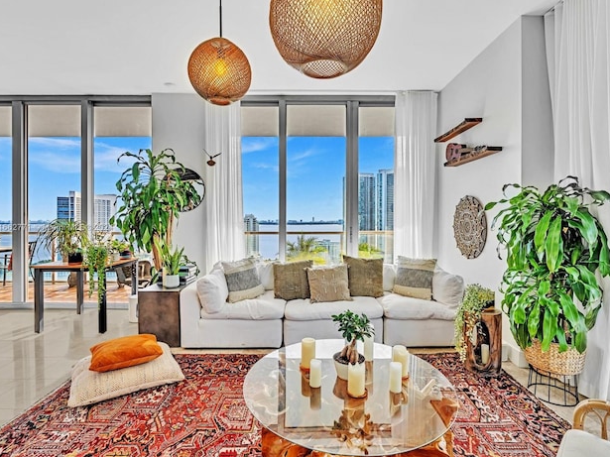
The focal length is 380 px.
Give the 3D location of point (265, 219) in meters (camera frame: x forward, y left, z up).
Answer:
(5.13, 0.54, 0.12)

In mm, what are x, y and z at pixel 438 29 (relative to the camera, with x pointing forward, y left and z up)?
(3299, -1173, 1748)

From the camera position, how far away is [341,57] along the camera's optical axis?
60.1 inches

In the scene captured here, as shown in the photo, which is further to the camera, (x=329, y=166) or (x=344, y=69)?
(x=329, y=166)

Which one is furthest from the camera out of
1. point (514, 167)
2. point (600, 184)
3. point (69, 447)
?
point (514, 167)

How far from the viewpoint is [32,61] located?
3989 millimetres

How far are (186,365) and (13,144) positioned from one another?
4.21 meters

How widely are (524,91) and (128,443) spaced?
3.78m

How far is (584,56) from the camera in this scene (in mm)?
2661

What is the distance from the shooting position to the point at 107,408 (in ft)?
8.21

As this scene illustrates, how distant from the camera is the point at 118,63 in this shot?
4.02m

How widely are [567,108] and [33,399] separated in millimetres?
4431

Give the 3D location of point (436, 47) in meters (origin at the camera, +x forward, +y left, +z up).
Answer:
(3.64, -1.28, 1.76)

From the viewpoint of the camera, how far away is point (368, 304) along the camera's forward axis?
370cm

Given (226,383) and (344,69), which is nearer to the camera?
(344,69)

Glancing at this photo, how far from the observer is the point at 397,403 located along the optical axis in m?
1.84

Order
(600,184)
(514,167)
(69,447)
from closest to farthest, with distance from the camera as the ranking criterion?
1. (69,447)
2. (600,184)
3. (514,167)

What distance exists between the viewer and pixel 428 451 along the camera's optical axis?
173cm

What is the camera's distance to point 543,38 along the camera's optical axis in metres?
3.11

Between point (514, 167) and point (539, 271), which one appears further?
point (514, 167)

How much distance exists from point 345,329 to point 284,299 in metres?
1.90

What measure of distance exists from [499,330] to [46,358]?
3.93m

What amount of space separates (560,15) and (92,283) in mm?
4778
